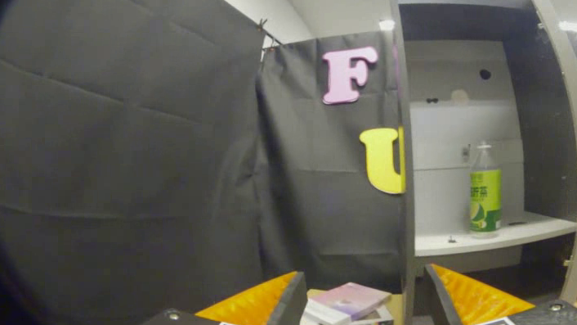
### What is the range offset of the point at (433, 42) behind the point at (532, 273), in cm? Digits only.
24.6

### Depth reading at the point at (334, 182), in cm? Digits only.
114.1

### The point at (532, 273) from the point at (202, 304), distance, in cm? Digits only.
111.6

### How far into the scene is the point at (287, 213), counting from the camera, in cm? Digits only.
118.5

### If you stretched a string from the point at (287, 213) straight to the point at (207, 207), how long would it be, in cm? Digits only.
36.9

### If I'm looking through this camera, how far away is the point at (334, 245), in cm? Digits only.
107.5

